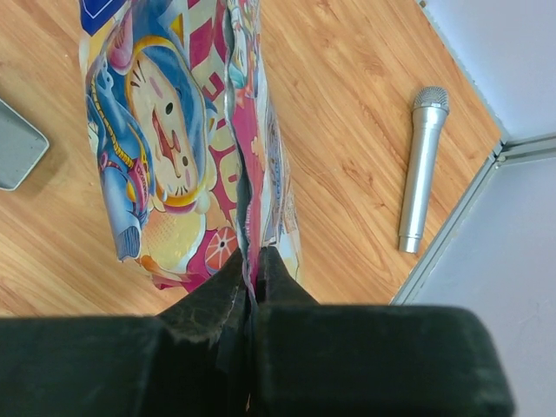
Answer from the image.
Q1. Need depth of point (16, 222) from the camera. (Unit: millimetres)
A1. Looks like 331 mm.

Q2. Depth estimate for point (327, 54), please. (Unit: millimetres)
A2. Estimated at 487 mm.

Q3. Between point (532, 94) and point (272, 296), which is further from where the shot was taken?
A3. Farther: point (532, 94)

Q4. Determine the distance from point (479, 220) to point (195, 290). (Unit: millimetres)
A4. Straight line: 628 mm.

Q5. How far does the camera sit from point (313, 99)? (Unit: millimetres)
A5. 474 mm, roughly.

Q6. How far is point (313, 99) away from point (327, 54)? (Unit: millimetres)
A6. About 68 mm.

